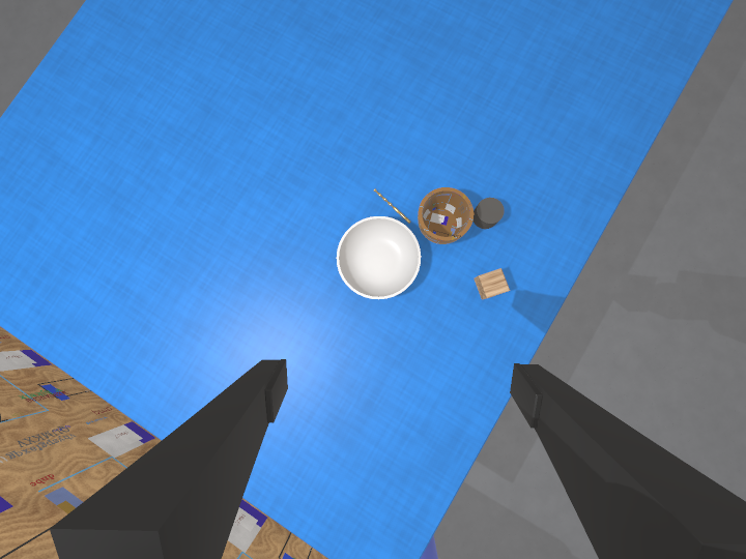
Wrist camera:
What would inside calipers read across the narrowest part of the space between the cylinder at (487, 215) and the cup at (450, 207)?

Approx. 0.4 in

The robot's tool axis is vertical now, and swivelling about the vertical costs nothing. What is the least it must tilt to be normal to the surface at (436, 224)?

Approx. 0°

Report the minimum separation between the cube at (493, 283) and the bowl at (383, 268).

Approx. 2.7 in

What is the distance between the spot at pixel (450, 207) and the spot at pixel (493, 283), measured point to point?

Approx. 4.3 in

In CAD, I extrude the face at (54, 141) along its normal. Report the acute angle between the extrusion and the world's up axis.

Approx. 0°

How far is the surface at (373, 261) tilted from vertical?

Approx. 90°

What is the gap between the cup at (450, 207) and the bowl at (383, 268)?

Approx. 0.4 in

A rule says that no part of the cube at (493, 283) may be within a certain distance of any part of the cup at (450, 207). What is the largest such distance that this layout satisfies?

Approx. 1.9 in

